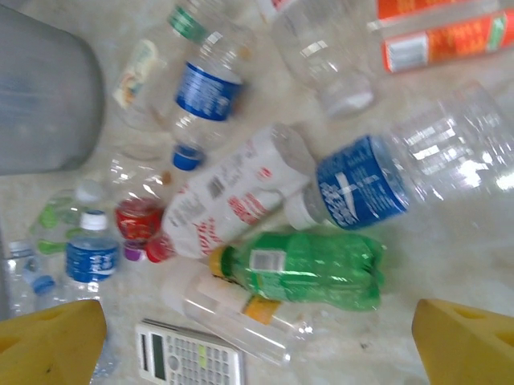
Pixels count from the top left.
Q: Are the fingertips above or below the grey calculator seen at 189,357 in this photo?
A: above
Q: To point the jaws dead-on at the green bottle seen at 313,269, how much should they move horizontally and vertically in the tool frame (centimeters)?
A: right 4.4 cm; down 8.8 cm
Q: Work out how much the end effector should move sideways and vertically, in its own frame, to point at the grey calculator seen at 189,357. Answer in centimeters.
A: left 8.2 cm; down 26.9 cm
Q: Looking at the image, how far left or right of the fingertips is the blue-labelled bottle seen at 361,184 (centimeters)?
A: right 7.1 cm
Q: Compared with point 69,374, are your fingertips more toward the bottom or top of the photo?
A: top
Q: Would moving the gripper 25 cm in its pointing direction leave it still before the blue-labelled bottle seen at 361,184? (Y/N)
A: N
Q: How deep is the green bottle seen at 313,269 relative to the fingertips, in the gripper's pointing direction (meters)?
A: 0.130 m
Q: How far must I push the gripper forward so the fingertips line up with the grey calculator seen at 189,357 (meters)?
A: 0.188 m
